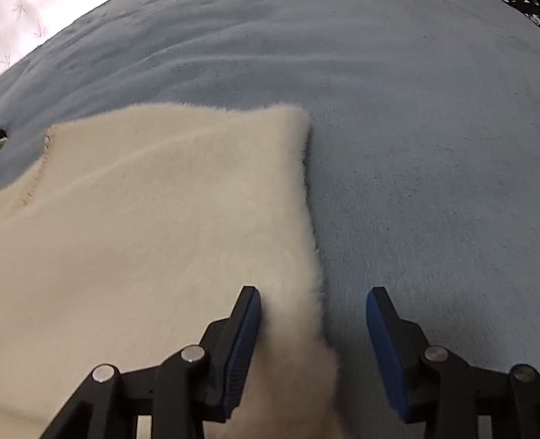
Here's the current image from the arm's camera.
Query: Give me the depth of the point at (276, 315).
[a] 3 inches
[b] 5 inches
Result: [b] 5 inches
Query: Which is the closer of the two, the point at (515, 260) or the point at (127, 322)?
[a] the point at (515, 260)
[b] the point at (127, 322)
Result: [a] the point at (515, 260)
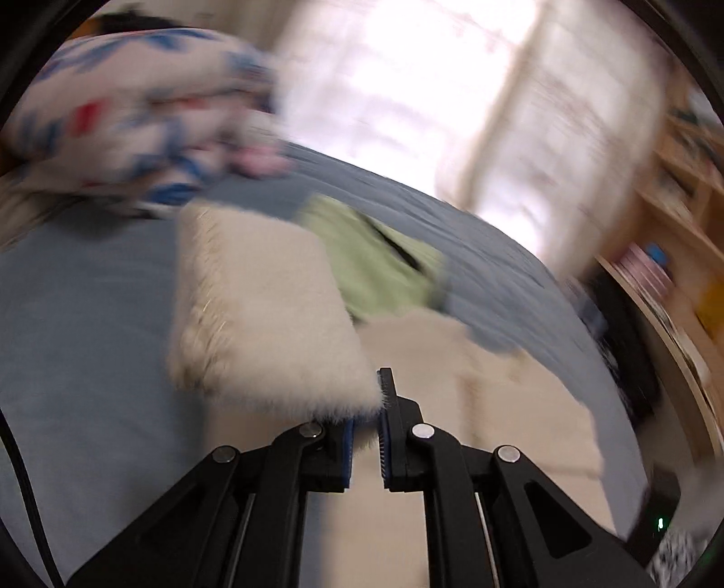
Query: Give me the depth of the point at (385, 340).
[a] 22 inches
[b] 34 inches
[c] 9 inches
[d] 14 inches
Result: [d] 14 inches
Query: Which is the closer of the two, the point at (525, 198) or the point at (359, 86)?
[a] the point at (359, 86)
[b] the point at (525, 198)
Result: [a] the point at (359, 86)
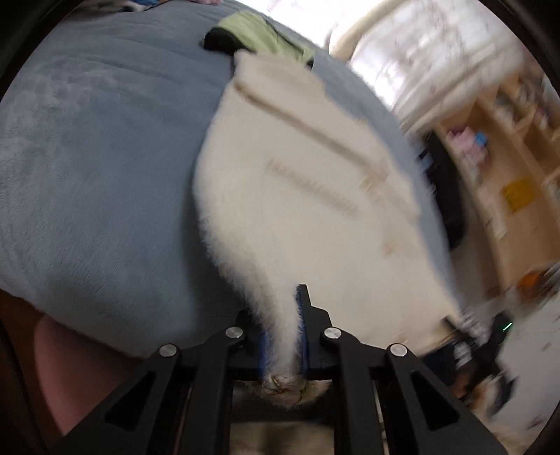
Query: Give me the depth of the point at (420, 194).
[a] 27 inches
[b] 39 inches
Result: [a] 27 inches
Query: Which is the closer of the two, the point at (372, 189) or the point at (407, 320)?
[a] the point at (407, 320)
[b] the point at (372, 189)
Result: [a] the point at (407, 320)
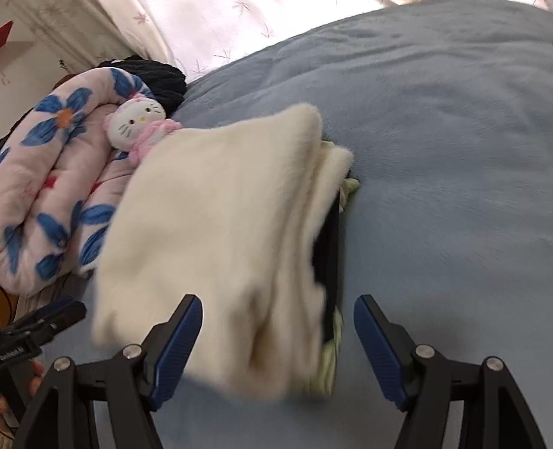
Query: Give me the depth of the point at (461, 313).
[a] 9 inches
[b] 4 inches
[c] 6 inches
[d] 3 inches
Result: [c] 6 inches
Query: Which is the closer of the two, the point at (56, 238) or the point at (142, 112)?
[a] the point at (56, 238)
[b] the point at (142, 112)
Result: [a] the point at (56, 238)
